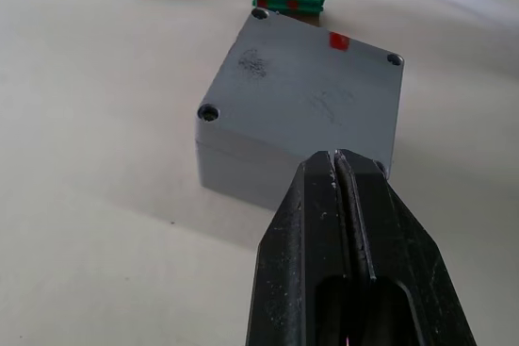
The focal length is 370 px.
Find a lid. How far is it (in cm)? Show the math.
Position in the image: (302, 88)
Opposite edges: (217, 73), (395, 129)
Apparent size = sqrt((395 - 217)**2 + (129 - 73)**2) = 187 px
True size ~ 7.6 cm
Distance from the camera = focal length * true size / apparent size = 370 * 7.6 / 187 = 15.0 cm
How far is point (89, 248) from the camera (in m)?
0.159
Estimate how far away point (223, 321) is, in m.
0.154
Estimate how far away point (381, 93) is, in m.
0.162
